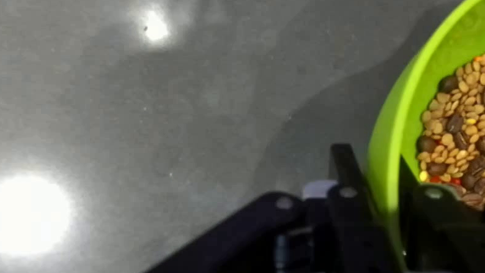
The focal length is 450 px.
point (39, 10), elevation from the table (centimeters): 0.0
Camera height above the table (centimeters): 21.8
